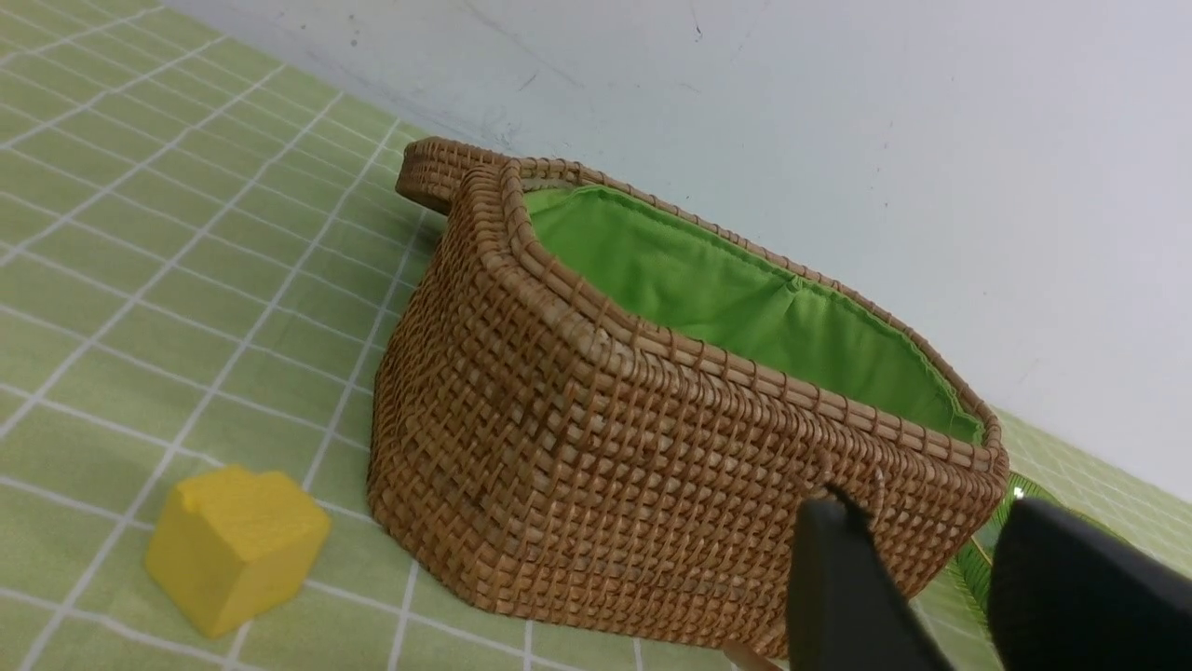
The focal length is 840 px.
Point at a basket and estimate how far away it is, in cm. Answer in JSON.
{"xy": [605, 446], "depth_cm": 28.2}
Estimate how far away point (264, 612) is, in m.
0.27
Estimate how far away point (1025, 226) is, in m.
0.76
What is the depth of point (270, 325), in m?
0.39
